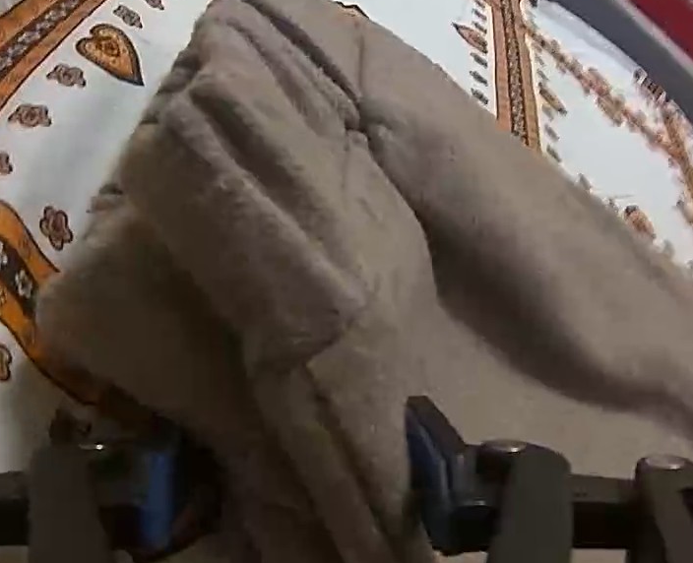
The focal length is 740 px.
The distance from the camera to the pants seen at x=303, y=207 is 13 centimetres.
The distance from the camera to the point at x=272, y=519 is 13 centimetres.
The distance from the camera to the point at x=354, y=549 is 12 centimetres.
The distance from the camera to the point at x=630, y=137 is 50 centimetres.
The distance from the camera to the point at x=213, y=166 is 12 centimetres.
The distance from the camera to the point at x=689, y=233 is 45 centimetres.
